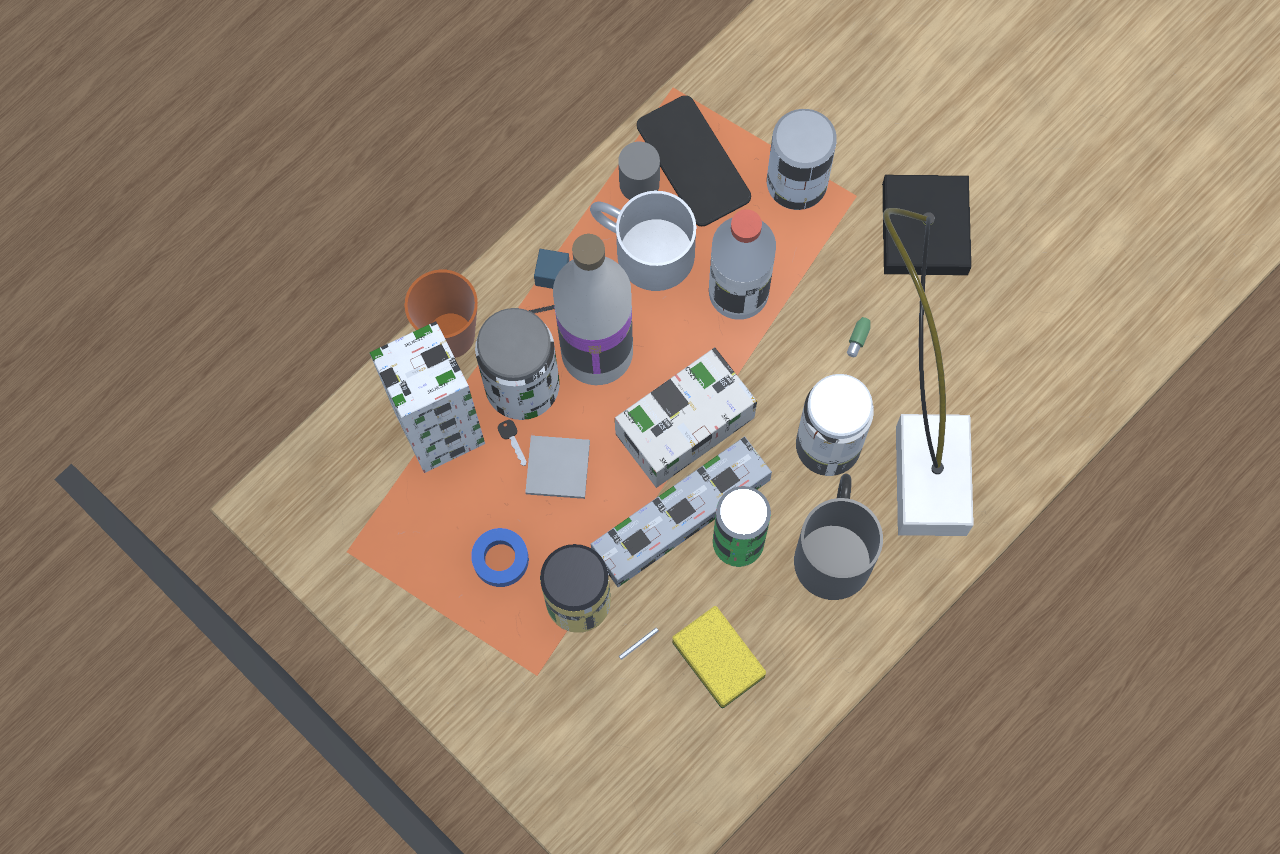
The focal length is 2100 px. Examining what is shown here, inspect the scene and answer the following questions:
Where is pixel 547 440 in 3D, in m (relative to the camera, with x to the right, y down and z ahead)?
(-0.096, 0.014, 2.175)

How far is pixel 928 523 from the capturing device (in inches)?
82.85

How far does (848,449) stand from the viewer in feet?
6.802

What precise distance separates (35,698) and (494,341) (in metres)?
1.168

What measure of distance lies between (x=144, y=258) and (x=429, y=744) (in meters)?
0.832

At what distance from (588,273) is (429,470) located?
0.344 meters

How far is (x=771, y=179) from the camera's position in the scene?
2217 mm

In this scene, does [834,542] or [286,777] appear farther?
[286,777]

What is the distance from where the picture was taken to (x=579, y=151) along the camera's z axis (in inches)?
122.24

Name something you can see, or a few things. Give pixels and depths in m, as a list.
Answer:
- box [678,512]: 2.123 m

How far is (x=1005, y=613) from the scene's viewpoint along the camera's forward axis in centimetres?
291.0

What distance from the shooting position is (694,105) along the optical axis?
227.8 cm

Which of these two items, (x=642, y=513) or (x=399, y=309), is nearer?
(x=642, y=513)

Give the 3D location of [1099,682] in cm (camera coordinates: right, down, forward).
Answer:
(63.2, 35.1, 288.2)

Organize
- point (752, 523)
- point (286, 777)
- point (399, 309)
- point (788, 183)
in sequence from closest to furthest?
point (752, 523)
point (788, 183)
point (286, 777)
point (399, 309)

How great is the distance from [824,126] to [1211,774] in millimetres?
1201

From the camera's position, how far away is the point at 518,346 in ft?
6.756

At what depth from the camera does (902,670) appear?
2889 millimetres
